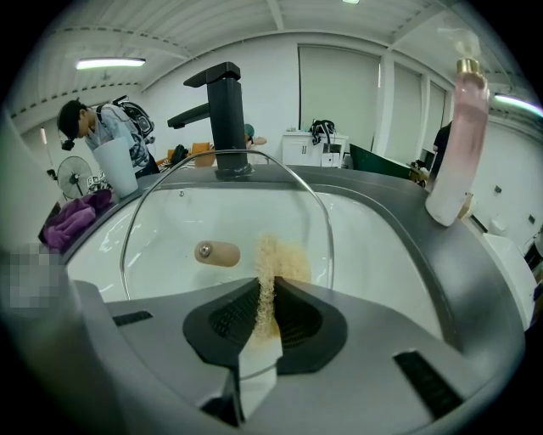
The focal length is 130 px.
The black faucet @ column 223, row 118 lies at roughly 0.16m from the camera.
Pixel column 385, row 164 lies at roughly 1.48m from the camera.
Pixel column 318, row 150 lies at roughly 1.83m from the camera.
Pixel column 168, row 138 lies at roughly 2.46m from the camera.
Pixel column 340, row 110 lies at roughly 1.80m from the camera.
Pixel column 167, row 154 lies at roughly 2.71m from the camera.
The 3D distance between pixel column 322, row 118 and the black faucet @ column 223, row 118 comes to 2.64m.
